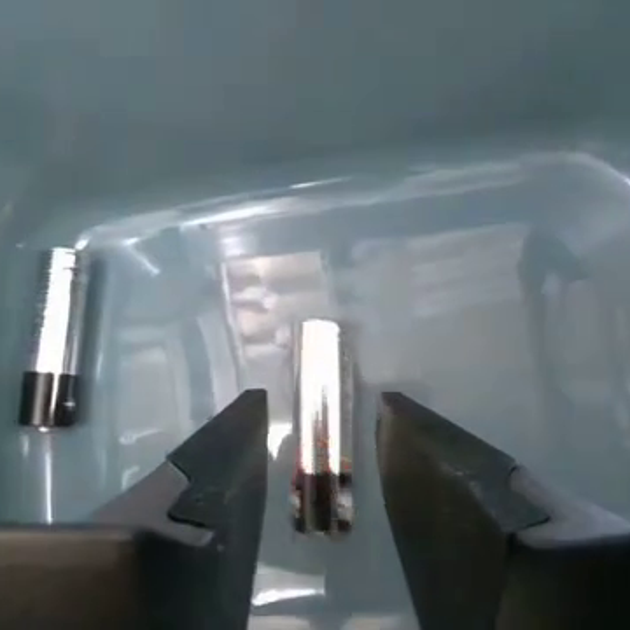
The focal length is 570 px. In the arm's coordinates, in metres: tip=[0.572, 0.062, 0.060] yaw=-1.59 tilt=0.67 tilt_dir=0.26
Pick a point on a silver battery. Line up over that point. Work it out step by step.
Silver battery: pixel (317, 420)
Spot straight below the gripper: (328, 422)
Offset right in the picture ≈ -0.003 m
Offset up in the picture ≈ 0.001 m
Picture right, in the arm's axes = (cos(yaw), sin(yaw)) = (cos(-1.59), sin(-1.59)) = (-0.019, -1.000)
Picture up, in the arm's axes = (-sin(yaw), cos(yaw)) = (1.000, -0.019)
Move = offset right · picture right + offset up · picture up = -0.003 · (-0.019, -1.000) + 0.001 · (1.000, -0.019) = (0.001, 0.003) m
New position = tip + move = (0.572, 0.062) + (0.001, 0.003) = (0.573, 0.065) m
Length of the move = √(0.001² + 0.003²) = 0.003 m
Lined up already (within 0.02 m)? 0.003 < 0.02, so yes
